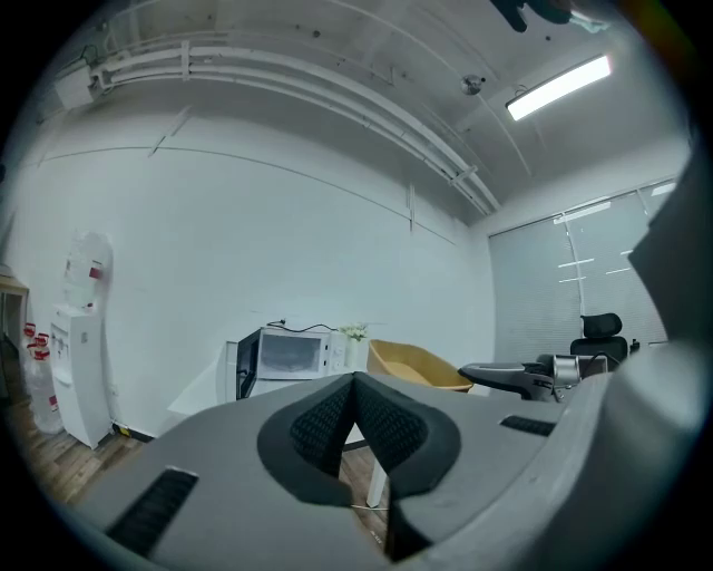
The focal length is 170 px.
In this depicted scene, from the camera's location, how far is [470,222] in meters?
2.581

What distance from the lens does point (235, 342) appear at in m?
0.359

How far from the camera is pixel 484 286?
7.401 ft

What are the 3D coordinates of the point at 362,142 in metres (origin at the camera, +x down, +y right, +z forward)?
(-1.821, 0.064, 1.751)

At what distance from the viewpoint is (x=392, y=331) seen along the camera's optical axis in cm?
145.9

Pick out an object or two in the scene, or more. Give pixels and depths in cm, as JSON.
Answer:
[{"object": "microwave", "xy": [281, 358], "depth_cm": 78.6}]

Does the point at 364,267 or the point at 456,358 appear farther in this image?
the point at 456,358

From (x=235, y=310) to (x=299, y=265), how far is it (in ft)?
1.729

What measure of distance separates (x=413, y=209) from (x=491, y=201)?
1399mm

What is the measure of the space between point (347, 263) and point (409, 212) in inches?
43.26

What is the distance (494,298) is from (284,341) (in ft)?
8.974

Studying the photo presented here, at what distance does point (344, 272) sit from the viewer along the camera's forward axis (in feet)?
4.389

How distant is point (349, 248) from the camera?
1.394 metres

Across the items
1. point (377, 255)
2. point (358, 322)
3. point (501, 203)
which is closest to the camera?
point (358, 322)

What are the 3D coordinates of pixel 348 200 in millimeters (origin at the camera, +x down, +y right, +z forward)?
(-802, -88, 1473)

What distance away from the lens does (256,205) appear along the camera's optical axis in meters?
1.089

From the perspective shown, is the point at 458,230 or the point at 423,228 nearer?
the point at 423,228

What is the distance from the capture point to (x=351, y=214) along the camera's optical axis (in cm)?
146.5
